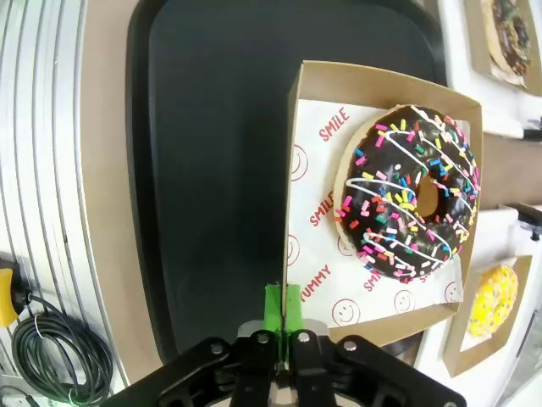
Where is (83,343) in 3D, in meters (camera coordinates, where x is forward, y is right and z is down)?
(0.327, -0.237, 0.169)

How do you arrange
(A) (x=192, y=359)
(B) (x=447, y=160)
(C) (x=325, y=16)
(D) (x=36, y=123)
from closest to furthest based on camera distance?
(A) (x=192, y=359) < (B) (x=447, y=160) < (C) (x=325, y=16) < (D) (x=36, y=123)

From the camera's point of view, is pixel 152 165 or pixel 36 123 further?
pixel 36 123

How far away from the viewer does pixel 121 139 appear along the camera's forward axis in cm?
18.5

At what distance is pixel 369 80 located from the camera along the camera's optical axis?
0.128m

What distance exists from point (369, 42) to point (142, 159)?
174 millimetres

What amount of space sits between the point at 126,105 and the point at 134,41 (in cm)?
4.4

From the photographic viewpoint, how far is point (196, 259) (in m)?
0.205

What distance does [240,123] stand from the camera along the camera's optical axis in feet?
0.622

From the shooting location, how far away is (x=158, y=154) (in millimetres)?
188

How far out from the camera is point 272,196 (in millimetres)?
202

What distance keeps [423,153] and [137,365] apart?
252 millimetres

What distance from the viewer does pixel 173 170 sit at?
19.1 cm

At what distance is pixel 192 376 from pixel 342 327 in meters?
0.106

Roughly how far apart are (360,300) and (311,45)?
6.42 inches

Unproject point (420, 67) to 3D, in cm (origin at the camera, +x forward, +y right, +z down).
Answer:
(19.2, 11.4, -10.8)

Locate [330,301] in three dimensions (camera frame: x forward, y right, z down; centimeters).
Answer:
(16.1, 3.5, 4.8)

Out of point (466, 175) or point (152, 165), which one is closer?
point (466, 175)

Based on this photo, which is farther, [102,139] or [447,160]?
[102,139]

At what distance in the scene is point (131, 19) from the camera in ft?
0.547

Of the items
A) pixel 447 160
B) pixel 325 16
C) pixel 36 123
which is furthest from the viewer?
pixel 36 123

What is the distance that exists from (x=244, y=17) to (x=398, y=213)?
0.155 m

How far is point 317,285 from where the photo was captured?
0.158 m
